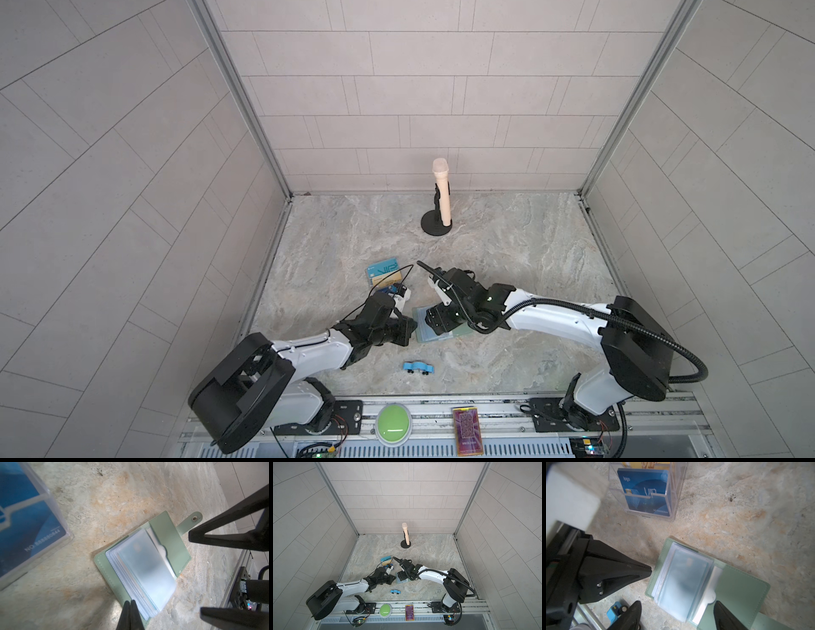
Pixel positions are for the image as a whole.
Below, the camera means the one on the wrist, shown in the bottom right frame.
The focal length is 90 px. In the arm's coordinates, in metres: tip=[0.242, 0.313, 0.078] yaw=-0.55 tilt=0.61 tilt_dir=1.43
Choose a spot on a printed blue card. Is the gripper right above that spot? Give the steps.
Printed blue card: at (645, 491)
Spot straight below the gripper: (684, 590)
Gap right in the image ≈ -0.056 m
Gap up in the image ≈ 0.144 m
Image right, in the arm's axes = (cos(yaw), sin(yaw)) = (cos(-0.55), sin(-0.55)) = (0.853, -0.523)
Image up, in the arm's axes = (-sin(yaw), cos(yaw)) = (0.523, 0.853)
Move = gap right * image right + gap up * image up = -0.056 * (0.853, -0.523) + 0.144 * (0.523, 0.853) = (0.028, 0.152) m
New position = tip + move = (0.242, 0.313) + (0.028, 0.152) = (0.270, 0.465) m
Distance to move = sqrt(0.028^2 + 0.152^2) = 0.155 m
Lined up (within 0.02 m)? 0.155 >= 0.02, so no
